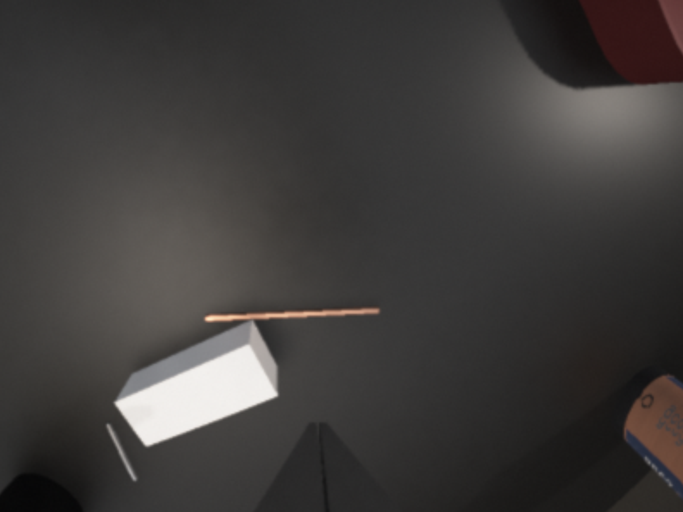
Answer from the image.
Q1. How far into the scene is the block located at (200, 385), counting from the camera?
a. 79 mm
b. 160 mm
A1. b. 160 mm

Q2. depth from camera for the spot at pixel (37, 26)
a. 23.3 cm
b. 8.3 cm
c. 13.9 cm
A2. c. 13.9 cm

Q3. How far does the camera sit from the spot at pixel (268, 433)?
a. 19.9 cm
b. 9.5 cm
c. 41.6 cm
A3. a. 19.9 cm

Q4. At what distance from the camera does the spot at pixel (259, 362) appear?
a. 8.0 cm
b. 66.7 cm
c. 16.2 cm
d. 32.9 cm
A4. c. 16.2 cm

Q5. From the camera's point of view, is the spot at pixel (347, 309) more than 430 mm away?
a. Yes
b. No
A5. b. No

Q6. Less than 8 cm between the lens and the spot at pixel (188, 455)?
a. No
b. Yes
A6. a. No

